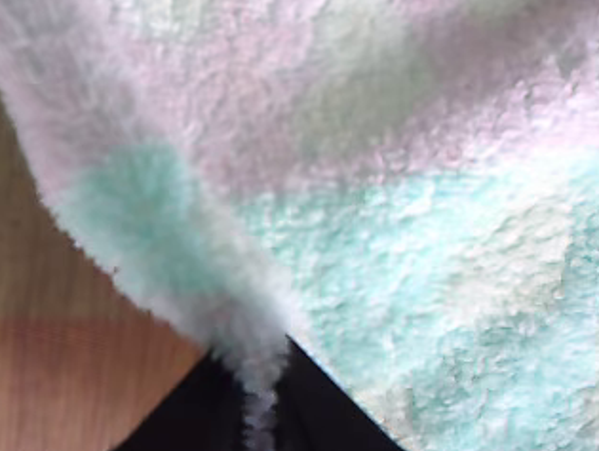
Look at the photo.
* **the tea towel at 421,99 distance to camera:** 167 mm
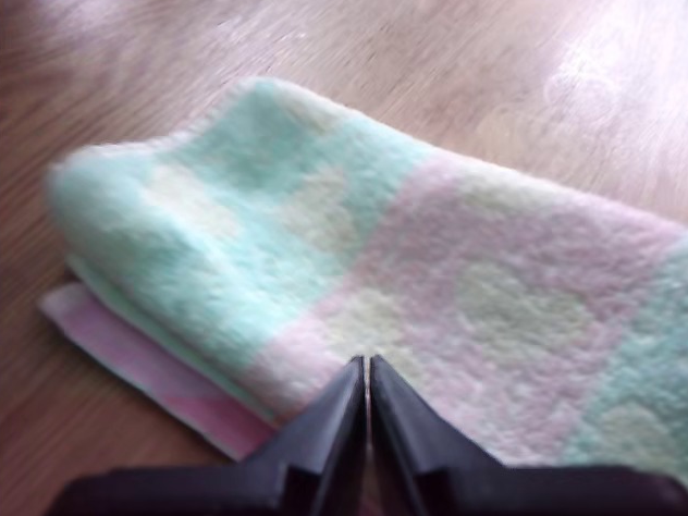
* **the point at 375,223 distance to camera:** 159 mm
